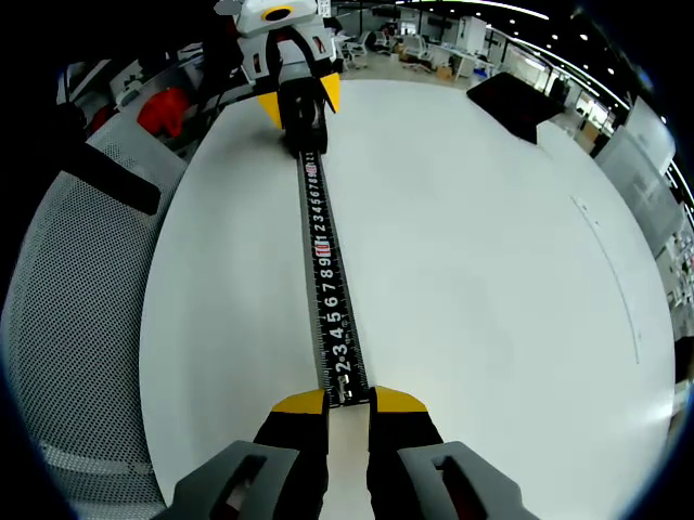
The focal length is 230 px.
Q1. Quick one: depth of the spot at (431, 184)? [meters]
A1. Roughly 0.195 m.

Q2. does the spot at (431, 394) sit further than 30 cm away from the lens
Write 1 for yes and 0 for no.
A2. 0

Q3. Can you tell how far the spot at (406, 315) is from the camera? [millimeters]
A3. That's 143 mm.

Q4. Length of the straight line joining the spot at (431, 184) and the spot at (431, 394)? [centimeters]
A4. Somewhere around 17.7 cm.

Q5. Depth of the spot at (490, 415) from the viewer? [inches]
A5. Close to 4.4 in.

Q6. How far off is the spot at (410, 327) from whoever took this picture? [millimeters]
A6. It's 140 mm away.

